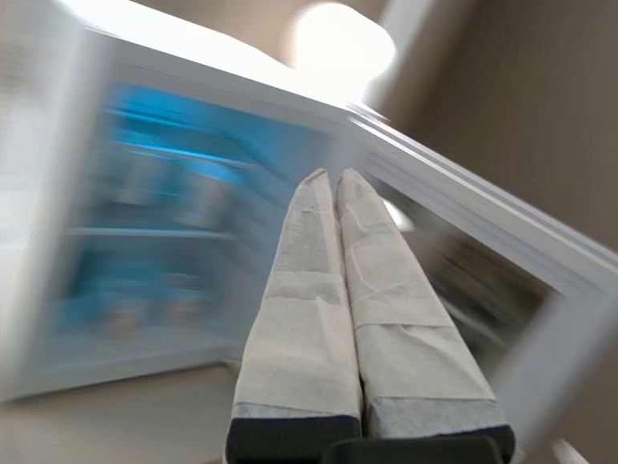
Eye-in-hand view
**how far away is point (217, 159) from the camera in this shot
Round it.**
Maybe 78 cm.

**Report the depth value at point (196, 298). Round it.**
It's 80 cm away.

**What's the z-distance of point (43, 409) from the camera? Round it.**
It's 64 cm away.

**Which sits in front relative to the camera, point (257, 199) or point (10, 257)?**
Point (10, 257), I think.

